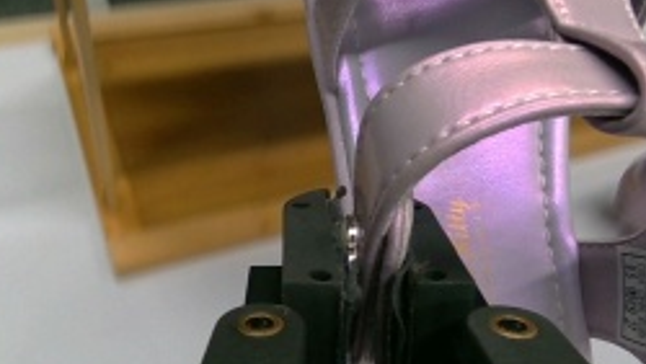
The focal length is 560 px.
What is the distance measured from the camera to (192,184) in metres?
0.322

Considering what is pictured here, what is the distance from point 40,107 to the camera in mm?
354

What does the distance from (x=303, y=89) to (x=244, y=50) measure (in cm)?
6.0

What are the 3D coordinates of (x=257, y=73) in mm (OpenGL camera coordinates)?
(-48, 78, -408)

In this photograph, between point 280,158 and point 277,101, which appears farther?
point 277,101

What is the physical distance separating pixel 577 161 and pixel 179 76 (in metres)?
0.286

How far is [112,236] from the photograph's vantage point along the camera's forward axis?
28.3 cm

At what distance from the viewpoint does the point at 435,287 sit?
0.078 m

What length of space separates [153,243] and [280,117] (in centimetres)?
13.3

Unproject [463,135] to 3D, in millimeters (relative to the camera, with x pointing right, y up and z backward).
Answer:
(18, 6, -74)

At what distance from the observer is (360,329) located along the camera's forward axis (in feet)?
0.285

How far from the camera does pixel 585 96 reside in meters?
0.076

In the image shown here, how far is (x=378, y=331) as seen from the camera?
0.086 metres

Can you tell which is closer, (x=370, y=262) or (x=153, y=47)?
(x=370, y=262)

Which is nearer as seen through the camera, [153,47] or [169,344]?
[169,344]

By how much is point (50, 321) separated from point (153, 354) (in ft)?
0.170

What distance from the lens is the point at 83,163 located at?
12.85 inches
